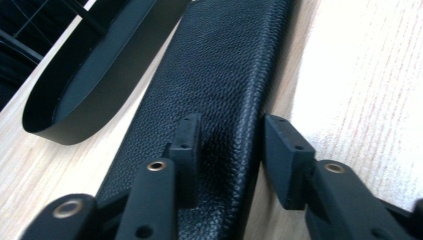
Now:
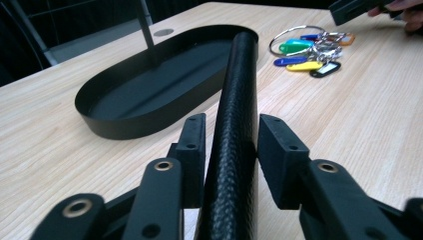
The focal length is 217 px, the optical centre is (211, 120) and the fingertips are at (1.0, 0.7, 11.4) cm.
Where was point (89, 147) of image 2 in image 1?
[56, 161]
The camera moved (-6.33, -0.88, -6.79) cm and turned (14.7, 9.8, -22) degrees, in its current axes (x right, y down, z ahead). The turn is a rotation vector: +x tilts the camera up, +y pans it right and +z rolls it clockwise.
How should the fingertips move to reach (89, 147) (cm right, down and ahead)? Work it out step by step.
Match in image 1: (56, 161)
Lens distortion: small
Corrected for the turn = (56, 161) rotated by (-14.7, -9.8, 22) degrees = (-36, 148)
Shift in x = -36 − 89 = -125 px
Pixels from centre = -36 − 211 = -247 px
Depth = (focal length × move right − pixels from centre × move ahead) ÷ shift = (217 × (-6.33) − (-247) × (-6.79)) ÷ (-125) = (-1373.61 − 1677.13) ÷ (-125) = -3050.74 ÷ (-125) = 24.4 cm
Right of the camera ≈ -13.9 cm
Down from the camera ≈ 3.1 cm
From the fingertips = (right, down, depth) − fingertips = (-13.9, 3.1, 24.4) − (1.0, 0.7, 11.4) = (-14.9, 2.4, 13.0) cm
Between the fingers? no
